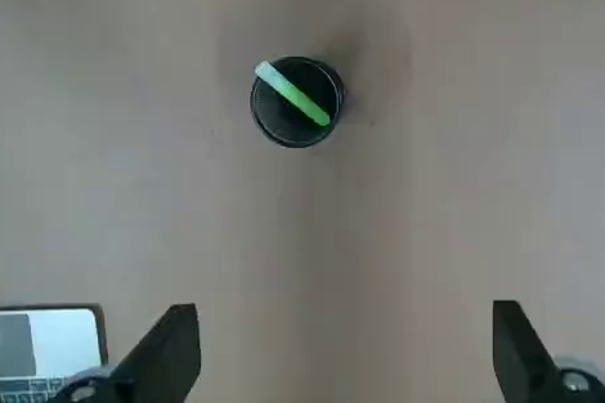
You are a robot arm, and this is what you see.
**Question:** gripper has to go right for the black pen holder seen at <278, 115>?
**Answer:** No.

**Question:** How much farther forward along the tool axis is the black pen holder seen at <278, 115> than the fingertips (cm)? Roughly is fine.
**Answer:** 34 centimetres.

